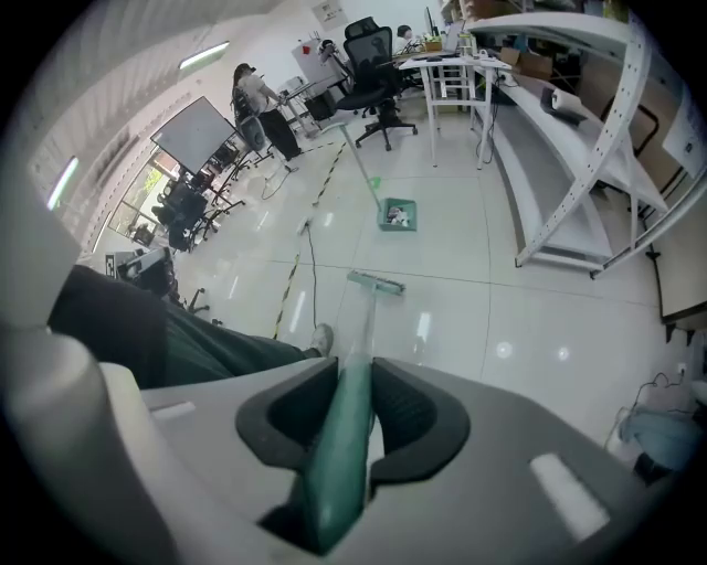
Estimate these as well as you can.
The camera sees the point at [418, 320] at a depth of 79.8 centimetres.
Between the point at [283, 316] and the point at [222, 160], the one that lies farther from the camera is the point at [222, 160].
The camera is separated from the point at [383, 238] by 102.7 centimetres.
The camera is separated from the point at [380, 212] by 100.4 centimetres.
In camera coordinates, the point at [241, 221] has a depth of 194.0 centimetres.
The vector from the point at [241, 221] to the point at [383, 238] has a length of 202.8 centimetres.
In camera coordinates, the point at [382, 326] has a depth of 85.4 centimetres.
